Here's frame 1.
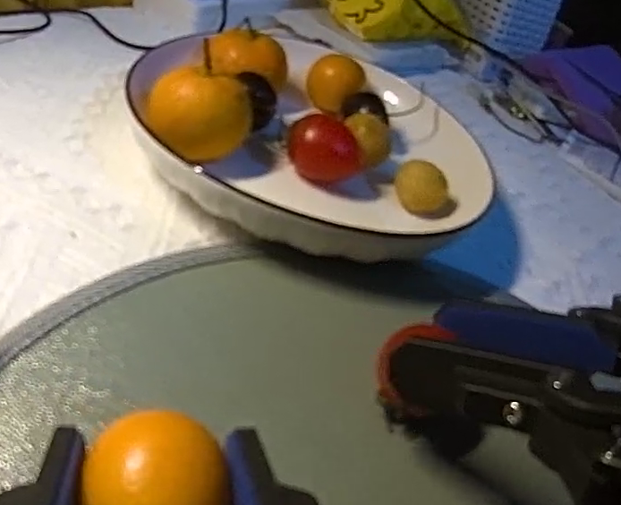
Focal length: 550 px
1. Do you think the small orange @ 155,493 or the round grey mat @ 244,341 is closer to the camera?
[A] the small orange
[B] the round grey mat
A
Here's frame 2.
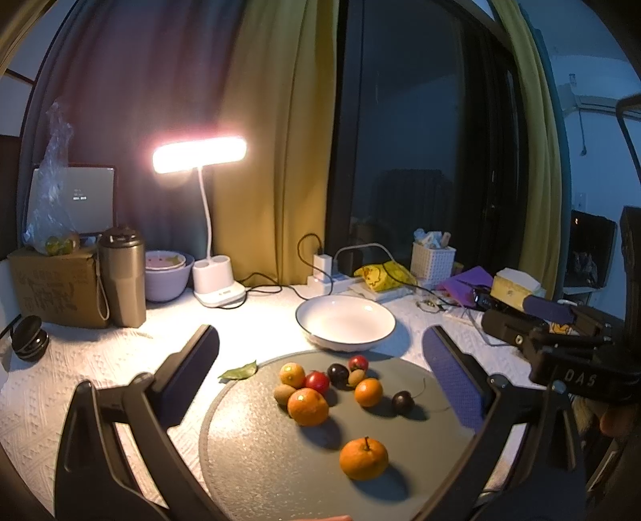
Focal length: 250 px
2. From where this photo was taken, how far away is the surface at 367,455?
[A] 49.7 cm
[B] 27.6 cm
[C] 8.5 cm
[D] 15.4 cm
D
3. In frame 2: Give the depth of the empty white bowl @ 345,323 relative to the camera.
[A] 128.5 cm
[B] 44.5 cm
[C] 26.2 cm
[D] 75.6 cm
B
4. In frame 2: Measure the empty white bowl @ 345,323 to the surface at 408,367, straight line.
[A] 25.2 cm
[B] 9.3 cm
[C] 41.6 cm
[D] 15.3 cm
D
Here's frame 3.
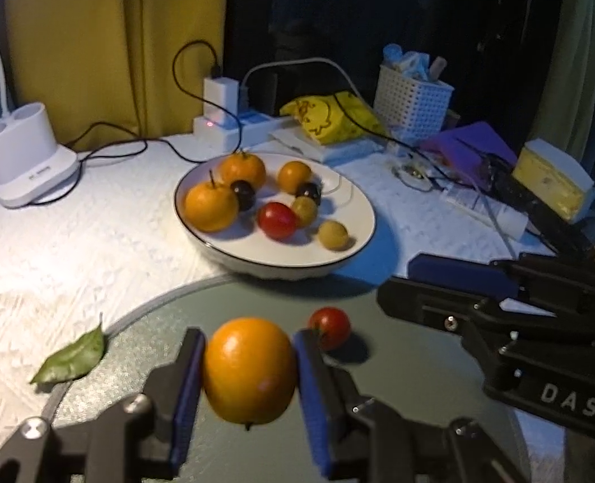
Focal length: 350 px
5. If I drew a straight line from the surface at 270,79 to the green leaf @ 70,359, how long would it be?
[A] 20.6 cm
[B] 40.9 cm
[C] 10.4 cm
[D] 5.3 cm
B
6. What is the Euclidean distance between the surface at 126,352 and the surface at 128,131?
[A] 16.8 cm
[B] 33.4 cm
B
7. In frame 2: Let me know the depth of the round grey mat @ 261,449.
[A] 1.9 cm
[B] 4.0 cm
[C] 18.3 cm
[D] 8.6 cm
C
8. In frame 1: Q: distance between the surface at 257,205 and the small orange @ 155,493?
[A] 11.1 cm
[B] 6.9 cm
A
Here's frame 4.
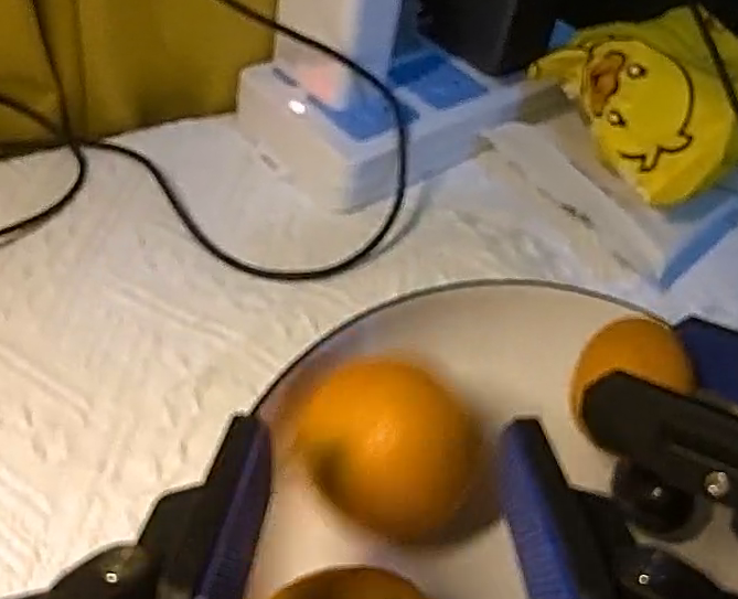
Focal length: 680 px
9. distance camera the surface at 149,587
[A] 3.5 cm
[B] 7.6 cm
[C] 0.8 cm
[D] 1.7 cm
B
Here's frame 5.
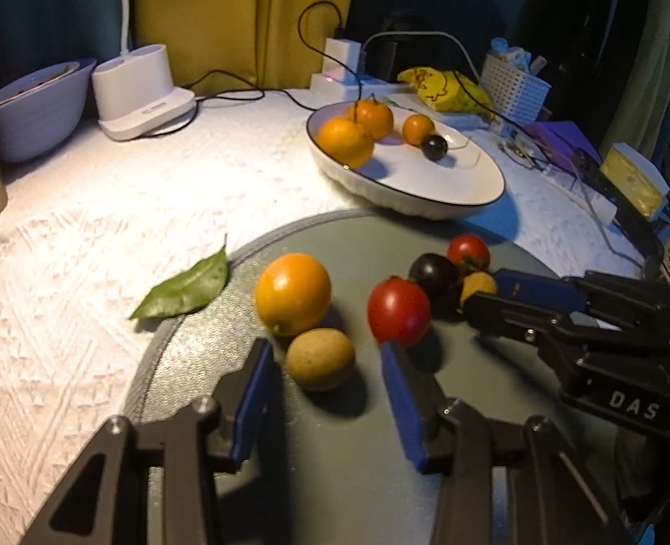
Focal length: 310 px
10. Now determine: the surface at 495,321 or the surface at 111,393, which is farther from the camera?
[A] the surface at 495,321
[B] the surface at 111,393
A
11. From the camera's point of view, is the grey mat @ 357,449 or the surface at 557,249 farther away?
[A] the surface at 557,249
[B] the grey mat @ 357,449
A
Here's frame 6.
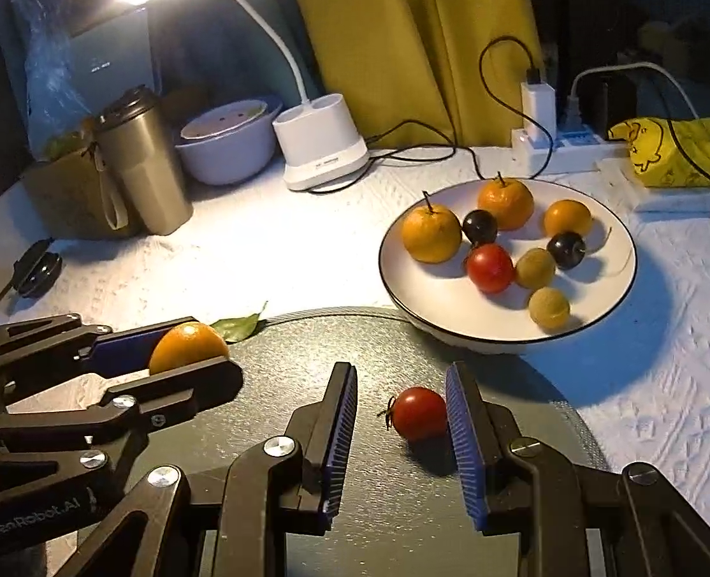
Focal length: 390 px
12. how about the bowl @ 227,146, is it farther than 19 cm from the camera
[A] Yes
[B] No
A
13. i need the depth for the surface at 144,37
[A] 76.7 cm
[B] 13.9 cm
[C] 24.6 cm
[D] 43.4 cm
D
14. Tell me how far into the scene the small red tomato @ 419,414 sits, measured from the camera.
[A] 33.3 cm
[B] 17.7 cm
B
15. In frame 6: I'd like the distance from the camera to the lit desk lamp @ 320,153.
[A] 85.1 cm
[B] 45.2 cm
B
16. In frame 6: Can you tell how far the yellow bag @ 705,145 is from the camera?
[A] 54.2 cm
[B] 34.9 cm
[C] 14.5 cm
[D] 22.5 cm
D
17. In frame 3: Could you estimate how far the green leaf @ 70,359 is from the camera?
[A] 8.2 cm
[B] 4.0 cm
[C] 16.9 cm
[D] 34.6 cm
C
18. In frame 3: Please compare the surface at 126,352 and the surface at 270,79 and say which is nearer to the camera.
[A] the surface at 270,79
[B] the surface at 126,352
B
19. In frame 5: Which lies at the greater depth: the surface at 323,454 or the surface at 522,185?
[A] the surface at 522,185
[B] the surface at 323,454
A
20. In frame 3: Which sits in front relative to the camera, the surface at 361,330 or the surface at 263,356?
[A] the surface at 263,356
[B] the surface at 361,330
A
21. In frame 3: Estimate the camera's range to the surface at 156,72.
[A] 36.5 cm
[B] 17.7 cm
A
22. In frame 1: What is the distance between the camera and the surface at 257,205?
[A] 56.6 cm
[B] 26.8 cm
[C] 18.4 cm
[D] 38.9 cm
C
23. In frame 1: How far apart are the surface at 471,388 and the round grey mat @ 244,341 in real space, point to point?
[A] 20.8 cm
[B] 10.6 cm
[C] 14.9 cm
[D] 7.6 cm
D
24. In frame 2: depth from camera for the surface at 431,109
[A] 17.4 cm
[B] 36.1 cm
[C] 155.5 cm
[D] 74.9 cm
D
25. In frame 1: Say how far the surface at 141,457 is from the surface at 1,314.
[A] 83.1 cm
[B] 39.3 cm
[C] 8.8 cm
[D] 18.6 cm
C
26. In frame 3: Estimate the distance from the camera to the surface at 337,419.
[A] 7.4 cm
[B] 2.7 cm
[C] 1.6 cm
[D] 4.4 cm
A
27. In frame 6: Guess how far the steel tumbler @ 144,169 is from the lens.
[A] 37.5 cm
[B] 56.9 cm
A
